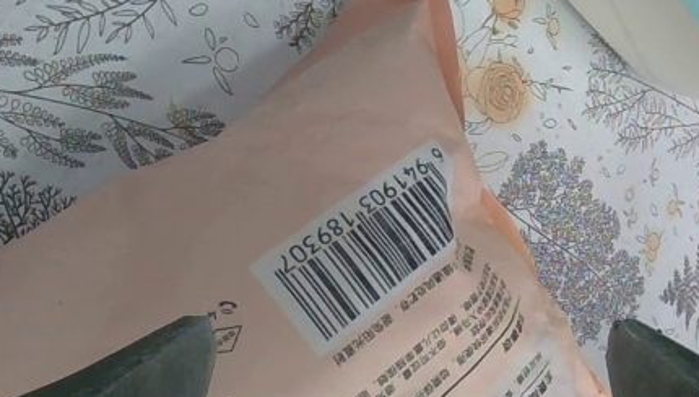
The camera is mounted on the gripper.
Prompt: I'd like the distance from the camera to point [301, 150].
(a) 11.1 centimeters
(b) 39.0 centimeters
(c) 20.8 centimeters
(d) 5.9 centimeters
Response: (c)

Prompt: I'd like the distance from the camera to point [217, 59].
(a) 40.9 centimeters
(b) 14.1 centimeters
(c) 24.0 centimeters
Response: (c)

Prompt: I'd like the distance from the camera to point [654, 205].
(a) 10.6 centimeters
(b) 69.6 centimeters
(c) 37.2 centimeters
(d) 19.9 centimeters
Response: (c)

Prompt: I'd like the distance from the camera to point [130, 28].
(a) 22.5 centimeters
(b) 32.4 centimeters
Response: (a)

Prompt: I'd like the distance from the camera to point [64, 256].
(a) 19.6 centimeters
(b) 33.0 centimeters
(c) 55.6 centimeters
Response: (a)

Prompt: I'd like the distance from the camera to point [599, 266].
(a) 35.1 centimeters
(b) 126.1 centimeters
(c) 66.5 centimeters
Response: (a)

